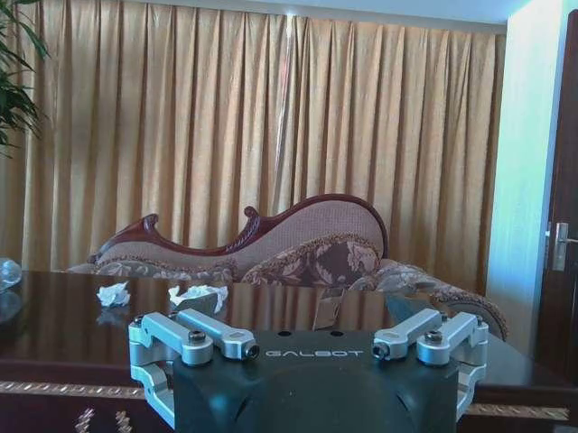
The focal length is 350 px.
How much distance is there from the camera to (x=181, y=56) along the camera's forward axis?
2.505 meters

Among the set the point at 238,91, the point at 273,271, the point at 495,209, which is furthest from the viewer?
the point at 238,91

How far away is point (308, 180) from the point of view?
261.6 cm

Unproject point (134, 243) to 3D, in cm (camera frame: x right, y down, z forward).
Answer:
(-85.5, 14.2, 198.5)

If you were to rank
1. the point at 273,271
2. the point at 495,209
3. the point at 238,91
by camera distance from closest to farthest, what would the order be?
1. the point at 273,271
2. the point at 495,209
3. the point at 238,91

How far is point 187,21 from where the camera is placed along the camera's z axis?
8.174 feet

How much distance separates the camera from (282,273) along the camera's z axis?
177.1 centimetres

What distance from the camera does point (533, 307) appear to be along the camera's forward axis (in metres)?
1.822

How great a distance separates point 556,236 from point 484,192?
0.965 meters

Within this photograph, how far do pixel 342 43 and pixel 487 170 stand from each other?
1430 millimetres

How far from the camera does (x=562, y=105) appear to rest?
1.719m

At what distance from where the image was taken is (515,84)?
2.104 metres

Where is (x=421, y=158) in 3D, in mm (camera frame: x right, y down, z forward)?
(1020, -451, 2661)

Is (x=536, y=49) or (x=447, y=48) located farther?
(x=447, y=48)

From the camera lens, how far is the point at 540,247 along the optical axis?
1.797 metres

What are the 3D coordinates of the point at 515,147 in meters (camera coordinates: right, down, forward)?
(1.346, -0.414, 2.062)

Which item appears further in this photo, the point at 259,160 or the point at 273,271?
the point at 259,160

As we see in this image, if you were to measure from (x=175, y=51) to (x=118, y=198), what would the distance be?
113.2 centimetres

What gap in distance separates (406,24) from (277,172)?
4.714 feet

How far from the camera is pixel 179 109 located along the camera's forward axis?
2.515m

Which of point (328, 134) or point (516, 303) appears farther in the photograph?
point (328, 134)

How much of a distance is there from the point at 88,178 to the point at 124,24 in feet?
3.651

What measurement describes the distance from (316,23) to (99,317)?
8.524 feet
